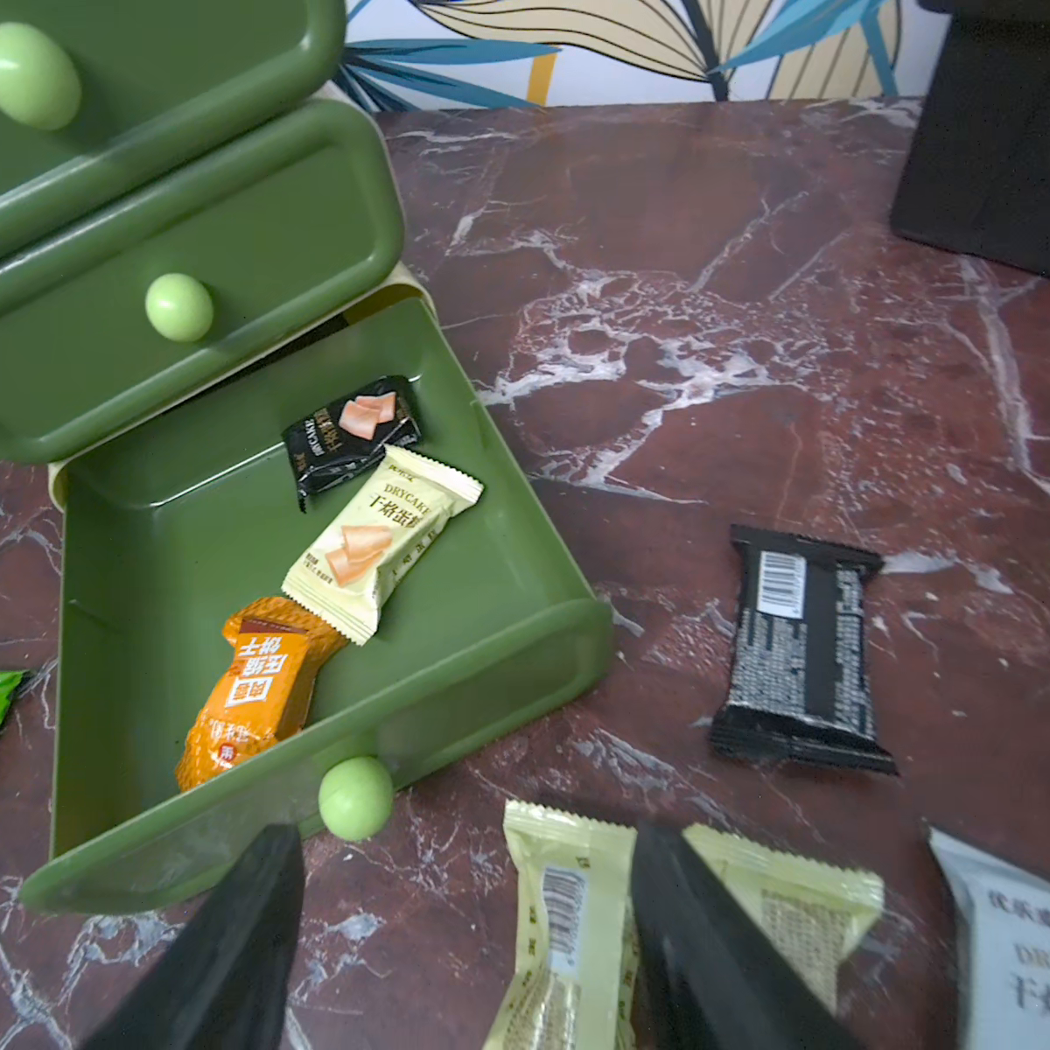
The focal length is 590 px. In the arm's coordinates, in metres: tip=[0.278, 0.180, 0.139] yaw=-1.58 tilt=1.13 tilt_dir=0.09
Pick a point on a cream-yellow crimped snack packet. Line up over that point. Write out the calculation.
Cream-yellow crimped snack packet: pixel (563, 916)
Going straight down, the gripper lands at: (539, 926)
Error right in the picture ≈ 0.008 m
Error up in the picture ≈ 0.002 m
Picture right, in the arm's axes = (cos(yaw), sin(yaw)) = (cos(-1.58), sin(-1.58)) = (-0.009, -1.000)
Picture up, in the arm's axes = (-sin(yaw), cos(yaw)) = (1.000, -0.009)
Move = error right × picture right + error up × picture up = 0.008 × (-0.009, -1.000) + 0.002 × (1.000, -0.009) = (0.002, -0.008) m
Target = tip + move = (0.278, 0.180) + (0.002, -0.008) = (0.280, 0.172) m
Distance to move = √(0.002² + (-0.008)²) = 0.008 m
Lined up to begin with (within 0.02 m)? 0.008 < 0.02, so yes
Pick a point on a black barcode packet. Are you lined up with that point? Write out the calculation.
Black barcode packet: pixel (803, 654)
Going straight down, the gripper lands at: (539, 926)
Error right in the picture ≈ 0.098 m
Error up in the picture ≈ 0.075 m
Picture right, in the arm's axes = (cos(yaw), sin(yaw)) = (cos(-1.58), sin(-1.58)) = (-0.009, -1.000)
Picture up, in the arm's axes = (-sin(yaw), cos(yaw)) = (1.000, -0.009)
Move = error right × picture right + error up × picture up = 0.098 × (-0.009, -1.000) + 0.075 × (1.000, -0.009) = (0.074, -0.099) m
Target = tip + move = (0.278, 0.180) + (0.074, -0.099) = (0.352, 0.081) m
Distance to move = √(0.074² + (-0.099)²) = 0.124 m
Lined up (within 0.02 m)? 0.124 ≥ 0.02, so no
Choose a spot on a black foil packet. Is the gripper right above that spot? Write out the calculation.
Black foil packet: pixel (353, 435)
Going straight down, the gripper lands at: (539, 926)
Error right in the picture ≈ -0.080 m
Error up in the picture ≈ 0.197 m
Picture right, in the arm's axes = (cos(yaw), sin(yaw)) = (cos(-1.58), sin(-1.58)) = (-0.009, -1.000)
Picture up, in the arm's axes = (-sin(yaw), cos(yaw)) = (1.000, -0.009)
Move = error right × picture right + error up × picture up = -0.080 × (-0.009, -1.000) + 0.197 × (1.000, -0.009) = (0.198, 0.078) m
Target = tip + move = (0.278, 0.180) + (0.198, 0.078) = (0.476, 0.258) m
Distance to move = √(0.198² + 0.078²) = 0.213 m
Lined up (within 0.02 m)? 0.213 ≥ 0.02, so no
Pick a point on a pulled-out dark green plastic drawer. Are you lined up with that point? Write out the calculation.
Pulled-out dark green plastic drawer: pixel (147, 562)
Going straight down, the gripper lands at: (539, 926)
Error right in the picture ≈ -0.194 m
Error up in the picture ≈ 0.152 m
Picture right, in the arm's axes = (cos(yaw), sin(yaw)) = (cos(-1.58), sin(-1.58)) = (-0.009, -1.000)
Picture up, in the arm's axes = (-sin(yaw), cos(yaw)) = (1.000, -0.009)
Move = error right × picture right + error up × picture up = -0.194 × (-0.009, -1.000) + 0.152 × (1.000, -0.009) = (0.154, 0.193) m
Target = tip + move = (0.278, 0.180) + (0.154, 0.193) = (0.432, 0.373) m
Distance to move = √(0.154² + 0.193²) = 0.247 m
Lined up (within 0.02 m)? 0.247 ≥ 0.02, so no
